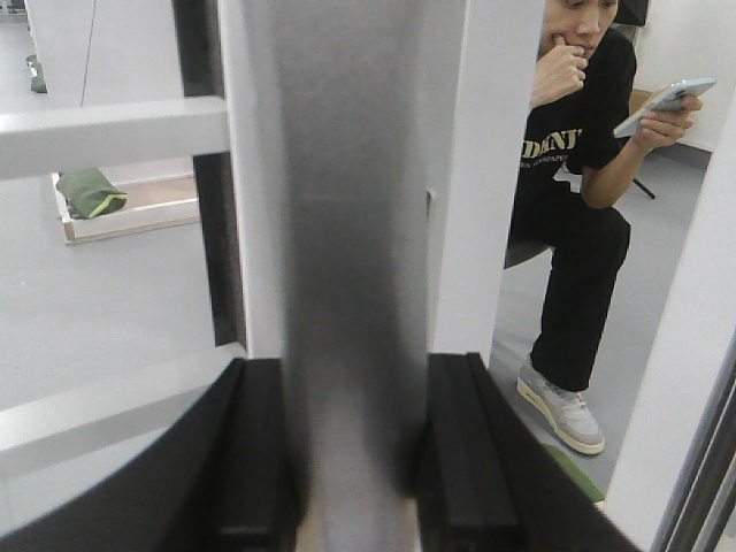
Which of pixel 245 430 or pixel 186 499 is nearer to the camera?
pixel 186 499

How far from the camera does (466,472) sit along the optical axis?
78 mm

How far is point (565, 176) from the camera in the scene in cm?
126.5

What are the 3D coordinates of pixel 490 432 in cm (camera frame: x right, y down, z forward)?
(2.0, 2.8, 8.6)

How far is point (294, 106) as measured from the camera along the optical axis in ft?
0.265

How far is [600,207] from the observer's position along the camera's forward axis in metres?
1.189

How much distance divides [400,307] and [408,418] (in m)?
0.019

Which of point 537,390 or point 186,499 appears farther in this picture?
point 537,390

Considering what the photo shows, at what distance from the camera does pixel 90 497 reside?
6.9 cm

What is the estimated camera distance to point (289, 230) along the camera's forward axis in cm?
8.5

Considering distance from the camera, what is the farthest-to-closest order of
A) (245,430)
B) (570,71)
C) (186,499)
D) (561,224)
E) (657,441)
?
1. (561,224)
2. (570,71)
3. (657,441)
4. (245,430)
5. (186,499)

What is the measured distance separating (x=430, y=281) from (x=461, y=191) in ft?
0.153

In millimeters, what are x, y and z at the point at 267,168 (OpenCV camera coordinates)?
(-13, -12, 84)

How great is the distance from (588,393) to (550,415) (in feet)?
0.427

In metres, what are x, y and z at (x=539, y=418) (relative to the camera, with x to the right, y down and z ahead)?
(0.466, 0.422, 1.445)

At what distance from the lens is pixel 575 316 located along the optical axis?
4.232 ft

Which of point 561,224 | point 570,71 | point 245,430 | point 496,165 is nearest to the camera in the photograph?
point 245,430

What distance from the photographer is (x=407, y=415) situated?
0.095m

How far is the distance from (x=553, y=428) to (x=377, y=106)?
4.872 feet

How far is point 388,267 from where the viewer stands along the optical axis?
0.089 meters

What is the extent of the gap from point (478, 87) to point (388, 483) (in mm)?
203

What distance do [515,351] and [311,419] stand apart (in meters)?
1.666

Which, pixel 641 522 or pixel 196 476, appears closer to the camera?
pixel 196 476
